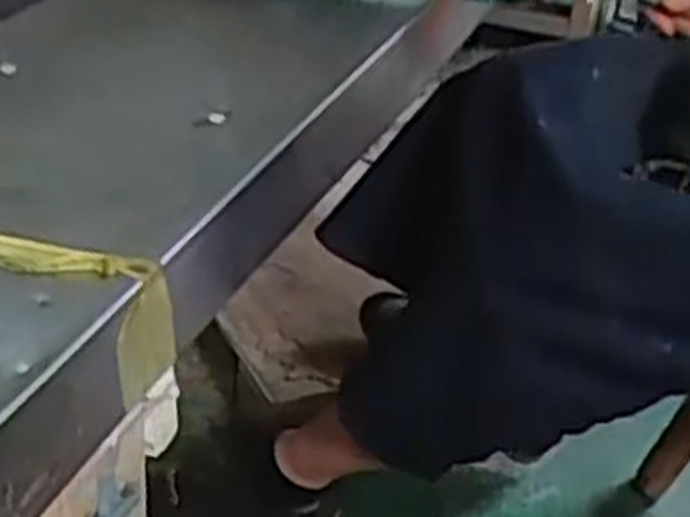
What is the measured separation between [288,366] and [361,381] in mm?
385

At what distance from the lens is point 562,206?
3.018 ft

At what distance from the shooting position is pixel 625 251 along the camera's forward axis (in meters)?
0.925

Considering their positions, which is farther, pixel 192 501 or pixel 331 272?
pixel 331 272

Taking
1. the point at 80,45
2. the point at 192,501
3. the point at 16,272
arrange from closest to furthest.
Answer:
the point at 16,272
the point at 80,45
the point at 192,501

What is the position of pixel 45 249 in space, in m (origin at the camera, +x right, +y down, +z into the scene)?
(-0.126, -0.004, 0.487)

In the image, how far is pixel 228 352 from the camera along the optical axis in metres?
1.463

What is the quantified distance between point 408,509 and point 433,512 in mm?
35

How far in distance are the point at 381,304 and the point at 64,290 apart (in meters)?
0.976

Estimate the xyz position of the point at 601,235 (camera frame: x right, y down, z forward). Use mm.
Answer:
(203, -18, 934)

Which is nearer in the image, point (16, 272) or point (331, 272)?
point (16, 272)

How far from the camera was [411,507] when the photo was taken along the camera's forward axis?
1344 millimetres

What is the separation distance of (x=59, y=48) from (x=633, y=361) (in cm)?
51.8

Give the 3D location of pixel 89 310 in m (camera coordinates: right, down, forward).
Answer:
(-0.100, 0.020, 0.454)

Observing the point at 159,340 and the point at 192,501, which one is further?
the point at 192,501

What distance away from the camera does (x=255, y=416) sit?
138.8 centimetres

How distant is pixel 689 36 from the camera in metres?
1.078

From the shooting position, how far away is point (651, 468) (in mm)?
1395

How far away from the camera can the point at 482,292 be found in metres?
0.946

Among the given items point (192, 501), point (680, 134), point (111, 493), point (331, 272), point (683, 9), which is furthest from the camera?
point (331, 272)

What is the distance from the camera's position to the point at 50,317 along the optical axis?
0.448 meters

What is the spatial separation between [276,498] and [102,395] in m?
0.867

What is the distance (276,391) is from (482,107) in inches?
21.55
